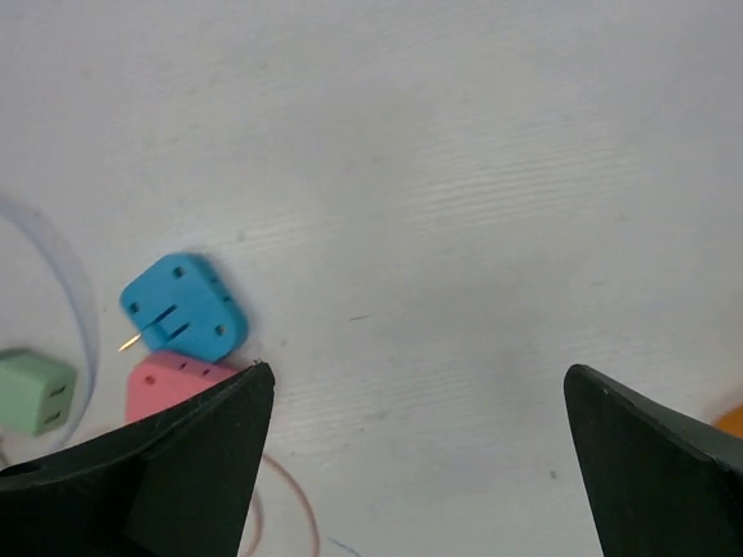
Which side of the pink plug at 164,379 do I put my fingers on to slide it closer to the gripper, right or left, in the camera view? left
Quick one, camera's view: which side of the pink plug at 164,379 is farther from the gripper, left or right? left
